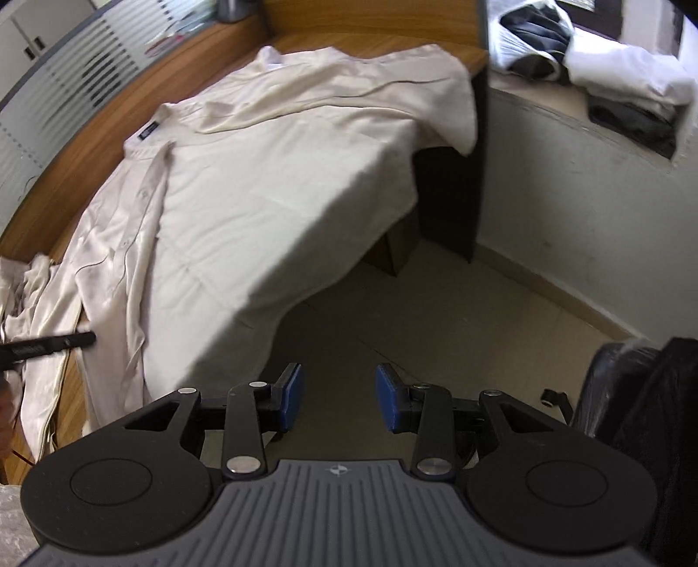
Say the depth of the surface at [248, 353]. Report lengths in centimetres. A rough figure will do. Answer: Estimated at 35 cm.
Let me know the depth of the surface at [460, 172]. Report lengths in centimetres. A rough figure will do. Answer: Approximately 72 cm.
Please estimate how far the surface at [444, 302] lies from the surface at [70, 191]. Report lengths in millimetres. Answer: ~1088 mm
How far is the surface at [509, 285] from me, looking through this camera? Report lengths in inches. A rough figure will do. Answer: Around 38 in.
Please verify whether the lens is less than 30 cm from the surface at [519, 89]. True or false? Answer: false
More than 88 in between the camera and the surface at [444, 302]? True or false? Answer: false
